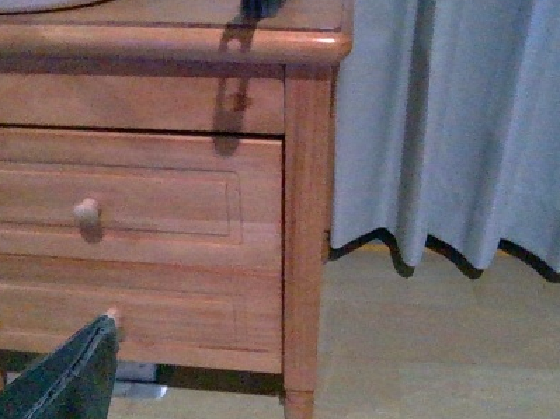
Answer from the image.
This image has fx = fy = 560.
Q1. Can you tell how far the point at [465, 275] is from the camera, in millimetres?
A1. 1009 mm

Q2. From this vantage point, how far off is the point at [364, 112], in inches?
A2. 34.5 in

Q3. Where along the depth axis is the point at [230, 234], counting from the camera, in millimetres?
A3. 544 mm

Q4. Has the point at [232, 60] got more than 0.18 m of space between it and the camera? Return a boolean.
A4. True

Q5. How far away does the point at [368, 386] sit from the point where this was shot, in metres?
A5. 0.777 m

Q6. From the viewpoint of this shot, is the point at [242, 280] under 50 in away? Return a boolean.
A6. True

